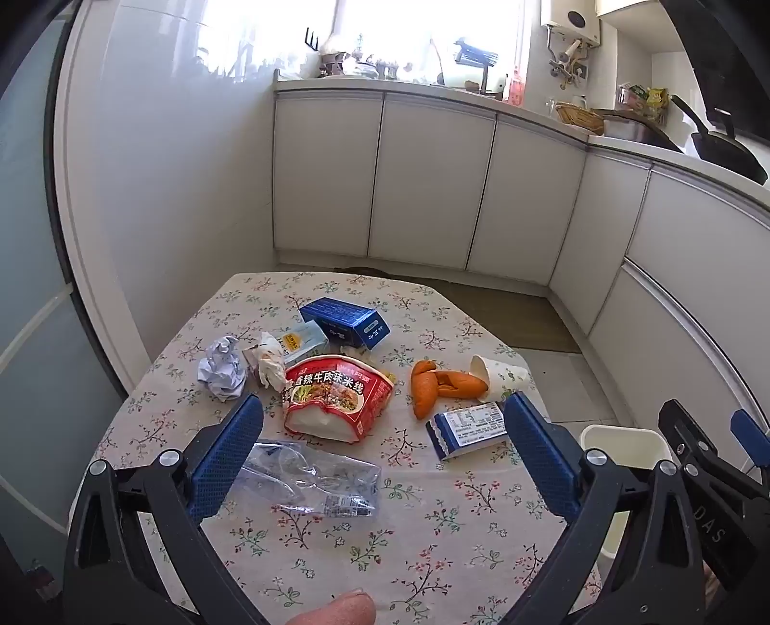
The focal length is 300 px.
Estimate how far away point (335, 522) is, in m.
0.240
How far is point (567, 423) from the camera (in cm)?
67.0
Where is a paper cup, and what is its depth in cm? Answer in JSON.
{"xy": [504, 378], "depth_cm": 38.4}
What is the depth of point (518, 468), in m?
0.303
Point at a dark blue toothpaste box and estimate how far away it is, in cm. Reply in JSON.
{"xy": [349, 324], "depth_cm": 40.9}
